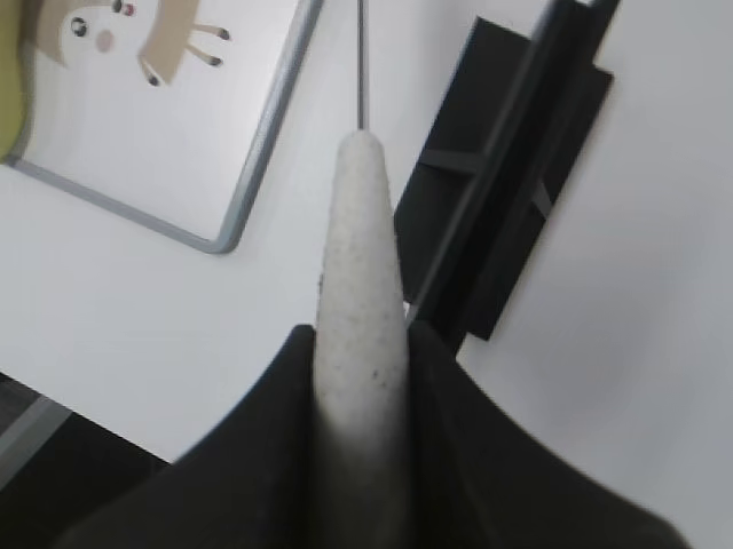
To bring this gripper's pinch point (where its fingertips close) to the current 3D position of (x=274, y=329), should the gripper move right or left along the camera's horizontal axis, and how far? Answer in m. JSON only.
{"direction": "left", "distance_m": 0.056}

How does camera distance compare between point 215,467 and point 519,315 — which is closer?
point 215,467

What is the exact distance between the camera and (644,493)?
0.325m

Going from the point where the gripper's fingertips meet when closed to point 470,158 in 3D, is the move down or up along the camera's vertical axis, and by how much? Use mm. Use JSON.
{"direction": "up", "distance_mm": 63}

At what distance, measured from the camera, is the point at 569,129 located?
0.301m

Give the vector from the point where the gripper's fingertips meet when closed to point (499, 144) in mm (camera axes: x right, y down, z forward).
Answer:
(46, -63, 72)

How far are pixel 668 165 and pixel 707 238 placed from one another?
45 mm

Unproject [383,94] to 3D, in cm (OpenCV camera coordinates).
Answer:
(0.8, -8.9, 31.4)

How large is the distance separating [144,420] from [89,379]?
0.144ft

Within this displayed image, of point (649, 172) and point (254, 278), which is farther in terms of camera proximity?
point (254, 278)

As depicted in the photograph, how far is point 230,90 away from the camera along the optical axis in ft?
1.046

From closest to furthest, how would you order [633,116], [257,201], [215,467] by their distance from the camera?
[215,467], [633,116], [257,201]

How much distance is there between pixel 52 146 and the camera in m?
0.338

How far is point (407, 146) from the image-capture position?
1.039ft

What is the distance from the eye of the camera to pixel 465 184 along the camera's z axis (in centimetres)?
22.7

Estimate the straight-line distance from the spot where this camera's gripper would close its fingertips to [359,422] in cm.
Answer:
3.1

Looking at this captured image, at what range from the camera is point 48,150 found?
33.9cm

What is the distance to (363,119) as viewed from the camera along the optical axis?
308mm

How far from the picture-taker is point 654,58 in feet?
0.969

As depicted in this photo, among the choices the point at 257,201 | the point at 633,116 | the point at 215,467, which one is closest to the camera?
the point at 215,467

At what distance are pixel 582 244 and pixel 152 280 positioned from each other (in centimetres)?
25.3

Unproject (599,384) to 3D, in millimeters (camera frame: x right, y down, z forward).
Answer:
(131, 75, 321)

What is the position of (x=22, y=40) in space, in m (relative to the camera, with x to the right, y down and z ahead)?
(-0.201, -0.124, 0.329)

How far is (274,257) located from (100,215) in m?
0.110

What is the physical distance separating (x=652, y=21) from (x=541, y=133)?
0.157m

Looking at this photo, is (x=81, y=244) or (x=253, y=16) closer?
(x=253, y=16)

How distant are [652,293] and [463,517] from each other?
0.288m
